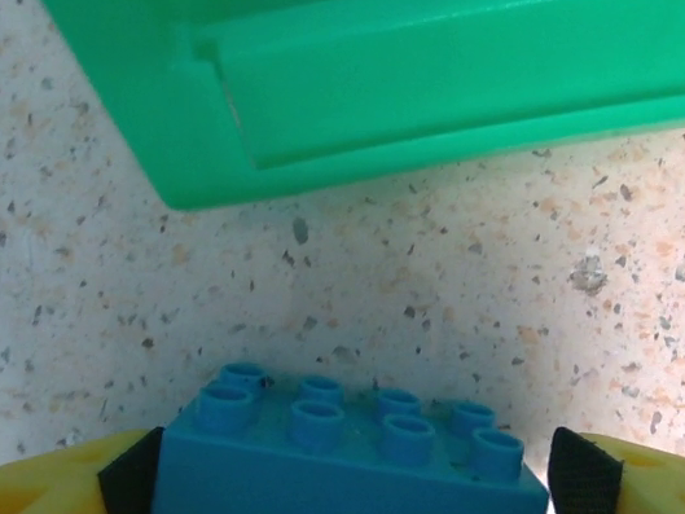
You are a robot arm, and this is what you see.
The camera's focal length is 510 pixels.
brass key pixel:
not in the image
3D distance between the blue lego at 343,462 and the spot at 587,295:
0.07 m
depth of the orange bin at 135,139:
not in view
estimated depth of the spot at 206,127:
0.07 m
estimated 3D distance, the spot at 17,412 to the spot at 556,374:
0.12 m
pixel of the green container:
459,66
